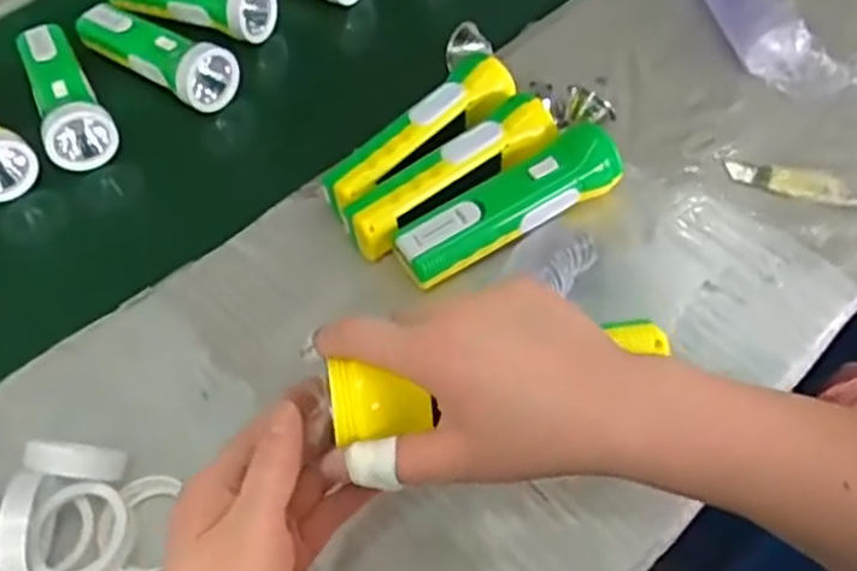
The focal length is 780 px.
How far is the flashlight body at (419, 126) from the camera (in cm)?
56.9
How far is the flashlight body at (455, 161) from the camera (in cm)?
54.9
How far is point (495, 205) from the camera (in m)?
0.51
